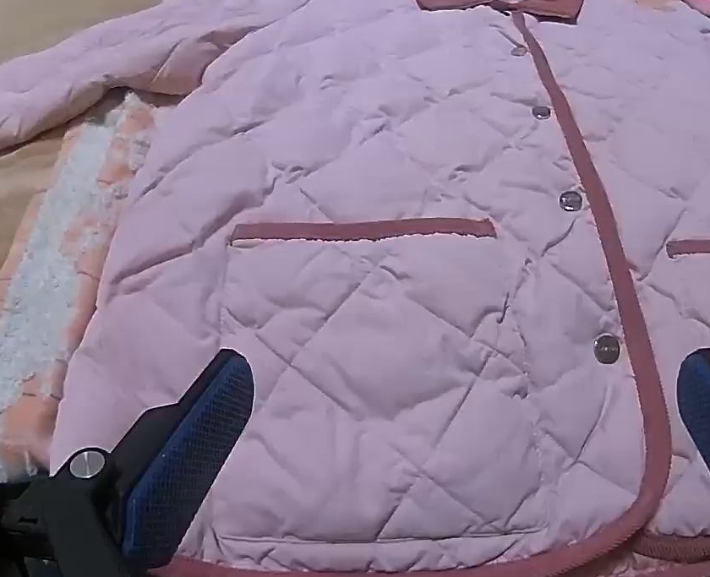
### Depth-wise, the spot at [278, 536] or the spot at [479, 247]: which comes first? Answer in JSON.
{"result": "spot at [278, 536]"}

### Guess how far the spot at [396, 115] is from the lens. [meters] Answer in JSON.
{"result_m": 0.347}

### I'd like to know the distance between the spot at [479, 247] and the spot at [269, 272]. [meters] Answer in JSON.
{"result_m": 0.110}

### Compute the depth of the spot at [284, 329] in camera coordinates. [meters] Answer in JSON.
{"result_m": 0.249}

### For this image, determine the depth of the spot at [269, 272]. [meters] Answer in JSON.
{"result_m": 0.265}

### How far does the camera sit from the spot at [360, 367], in meters? Answer in JSON.
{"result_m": 0.235}

### Find the distance between the spot at [173, 240] and the camera. [meters] Answer in JSON.
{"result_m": 0.278}

### Please estimate how far the spot at [173, 240] lies from the spot at [360, 367]. [meters] Answer in JSON.
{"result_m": 0.127}

